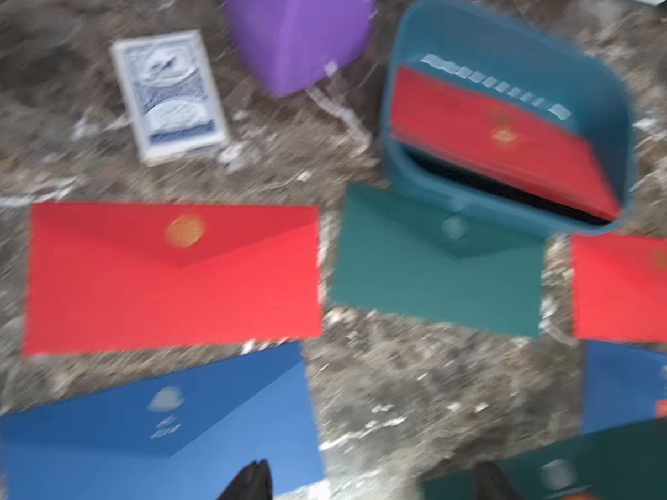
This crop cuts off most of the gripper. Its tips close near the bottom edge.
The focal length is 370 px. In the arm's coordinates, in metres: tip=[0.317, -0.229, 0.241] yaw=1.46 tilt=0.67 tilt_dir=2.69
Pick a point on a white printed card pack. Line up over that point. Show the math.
White printed card pack: pixel (168, 95)
Spot straight below the gripper: (292, 374)
Offset right in the picture ≈ -0.106 m
Offset up in the picture ≈ 0.212 m
Picture right, in the arm's axes = (cos(yaw), sin(yaw)) = (cos(1.46), sin(1.46)) = (0.111, 0.994)
Picture up, in the arm's axes = (-sin(yaw), cos(yaw)) = (-0.994, 0.111)
Move = offset right × picture right + offset up × picture up = -0.106 × (0.111, 0.994) + 0.212 × (-0.994, 0.111) = (-0.222, -0.082) m
Goal = tip + move = (0.317, -0.229) + (-0.222, -0.082) = (0.095, -0.311) m
Distance to move = √((-0.222)² + (-0.082)²) = 0.237 m
Lined up already (within 0.02 m)? 0.237 ≥ 0.02, so no
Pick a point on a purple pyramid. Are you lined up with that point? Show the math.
Purple pyramid: pixel (298, 15)
Spot straight below the gripper: (292, 374)
Offset right in the picture ≈ -0.009 m
Offset up in the picture ≈ 0.244 m
Picture right, in the arm's axes = (cos(yaw), sin(yaw)) = (cos(1.46), sin(1.46)) = (0.111, 0.994)
Picture up, in the arm's axes = (-sin(yaw), cos(yaw)) = (-0.994, 0.111)
Move = offset right × picture right + offset up × picture up = -0.009 × (0.111, 0.994) + 0.244 × (-0.994, 0.111) = (-0.244, 0.018) m
Goal = tip + move = (0.317, -0.229) + (-0.244, 0.018) = (0.073, -0.211) m
Distance to move = √((-0.244)² + 0.018²) = 0.245 m
Lined up (within 0.02 m)? 0.245 ≥ 0.02, so no
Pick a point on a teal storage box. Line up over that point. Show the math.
Teal storage box: pixel (514, 38)
Spot straight below the gripper: (292, 374)
Offset right in the picture ≈ 0.189 m
Offset up in the picture ≈ 0.284 m
Picture right, in the arm's axes = (cos(yaw), sin(yaw)) = (cos(1.46), sin(1.46)) = (0.111, 0.994)
Picture up, in the arm's axes = (-sin(yaw), cos(yaw)) = (-0.994, 0.111)
Move = offset right × picture right + offset up × picture up = 0.189 × (0.111, 0.994) + 0.284 × (-0.994, 0.111) = (-0.261, 0.219) m
Goal = tip + move = (0.317, -0.229) + (-0.261, 0.219) = (0.056, -0.010) m
Distance to move = √((-0.261)² + 0.219²) = 0.341 m
Lined up already (within 0.02 m)? 0.341 ≥ 0.02, so no
